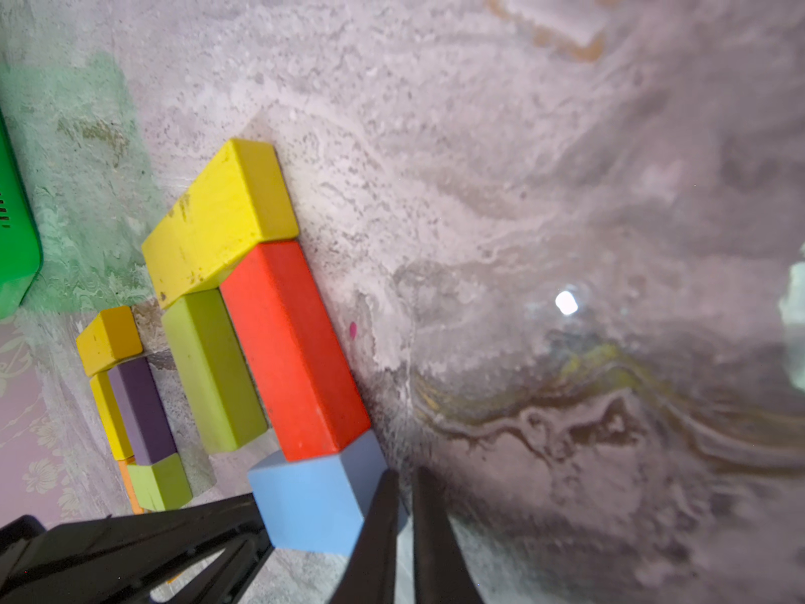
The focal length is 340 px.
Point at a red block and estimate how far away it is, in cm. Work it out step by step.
Location: (272, 298)
Opposite edges: (252, 250), (333, 454)
Size in pixels = √((333 - 252)² + (454 - 250)²) = 219 px
Physical size ≈ 5.9 cm
Distance from the camera = focal length × physical size / size in pixels = 340 × 5.9 / 219 = 9.2 cm
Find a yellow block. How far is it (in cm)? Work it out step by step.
Location: (108, 343)
Opposite edges: (99, 313), (116, 364)
Size in pixels = √((116 - 99)² + (364 - 313)²) = 54 px
Physical size ≈ 3.1 cm
Distance from the camera = focal length × physical size / size in pixels = 340 × 3.1 / 54 = 19.5 cm
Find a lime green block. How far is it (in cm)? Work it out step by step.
Location: (206, 349)
Opposite edges: (186, 294), (239, 447)
Size in pixels = √((239 - 186)² + (447 - 294)²) = 162 px
Physical size ≈ 6.0 cm
Distance from the camera = focal length × physical size / size in pixels = 340 × 6.0 / 162 = 12.6 cm
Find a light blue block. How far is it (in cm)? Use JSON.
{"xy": [313, 496], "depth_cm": 10.3}
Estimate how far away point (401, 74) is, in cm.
7.7
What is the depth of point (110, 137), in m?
0.183
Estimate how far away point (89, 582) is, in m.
0.105
